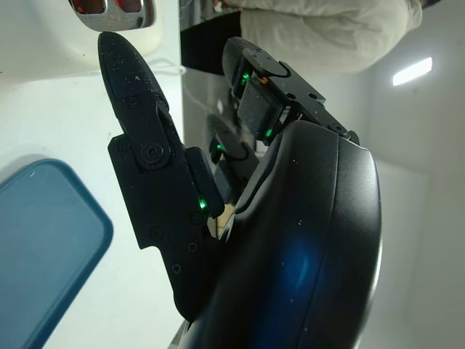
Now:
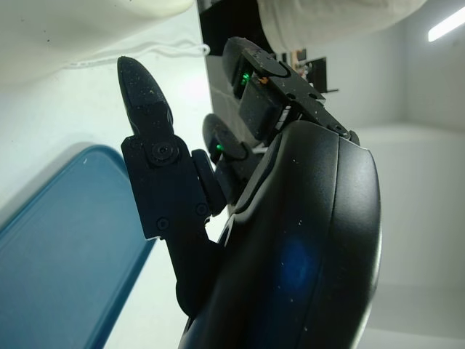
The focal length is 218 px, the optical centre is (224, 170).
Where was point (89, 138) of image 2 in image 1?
[40, 151]
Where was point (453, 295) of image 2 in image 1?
[395, 320]
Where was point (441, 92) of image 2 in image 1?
[398, 132]
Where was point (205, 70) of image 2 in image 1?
[180, 87]
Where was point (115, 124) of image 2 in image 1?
[71, 138]
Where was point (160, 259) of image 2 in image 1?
[104, 276]
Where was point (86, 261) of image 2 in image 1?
[19, 277]
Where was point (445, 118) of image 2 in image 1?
[399, 156]
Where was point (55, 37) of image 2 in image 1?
[9, 72]
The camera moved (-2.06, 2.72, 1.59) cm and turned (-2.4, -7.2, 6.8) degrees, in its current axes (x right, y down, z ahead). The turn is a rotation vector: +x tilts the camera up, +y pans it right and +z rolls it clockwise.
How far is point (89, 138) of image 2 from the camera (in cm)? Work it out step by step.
Match in image 1: (40, 151)
Lens distortion: small
Corrected for the turn = (40, 151) rotated by (2.4, 7.2, -6.8) degrees = (81, 162)
Disparity in y = 162 - 138 = 24 px
Pixels from centre = 162 - 170 = -8 px
Depth = (focal length * move down - pixels from centre * move ahead) / disparity = (218 * 2.72 - (-8) * 1.59) / 24 = (592.96 - (-12.72)) / 24 = 605.68 / 24 = 25.2 cm
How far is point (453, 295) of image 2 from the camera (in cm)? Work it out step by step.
Match in image 1: (395, 320)
Lens distortion: too large to triangulate
Depth: about 325.0 cm
